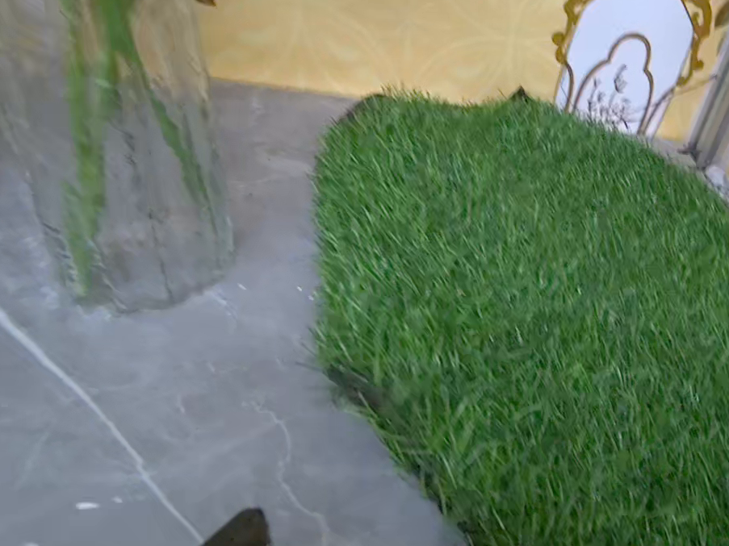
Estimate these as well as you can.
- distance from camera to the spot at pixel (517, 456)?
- ~22.4 centimetres
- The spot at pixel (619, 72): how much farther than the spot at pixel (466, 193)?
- ~16.7 centimetres
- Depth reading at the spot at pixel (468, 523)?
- ~21.4 centimetres
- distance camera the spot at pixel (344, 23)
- ~48.9 centimetres
